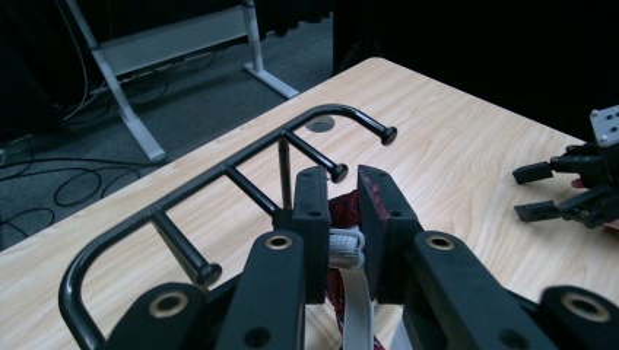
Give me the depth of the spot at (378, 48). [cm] I'd say 150.2 cm.
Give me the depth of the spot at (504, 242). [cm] I'd say 35.7 cm.
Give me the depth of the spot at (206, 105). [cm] I'd say 166.8 cm.
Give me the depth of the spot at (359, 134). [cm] I'd say 49.3 cm.
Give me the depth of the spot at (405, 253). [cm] I'd say 7.8 cm.
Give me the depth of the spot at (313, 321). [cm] I'd say 29.5 cm.
